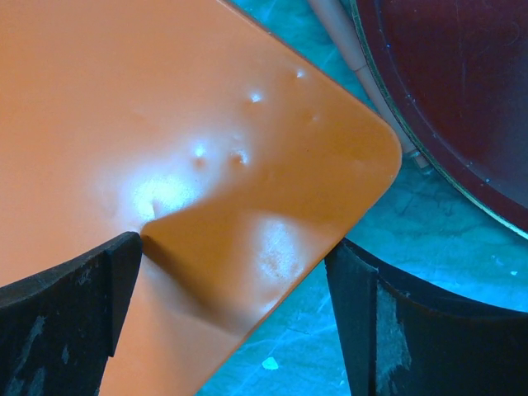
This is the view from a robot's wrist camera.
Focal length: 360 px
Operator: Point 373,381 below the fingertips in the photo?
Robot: Yes.
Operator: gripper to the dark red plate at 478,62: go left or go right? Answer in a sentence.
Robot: Relative to my fingers, the dark red plate at 478,62 is on my right.
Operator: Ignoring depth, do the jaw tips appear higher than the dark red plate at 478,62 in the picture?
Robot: No.
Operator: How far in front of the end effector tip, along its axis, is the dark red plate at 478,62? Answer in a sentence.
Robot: Along the gripper's pointing direction, the dark red plate at 478,62 lies ahead of the fingertips by 62 mm.
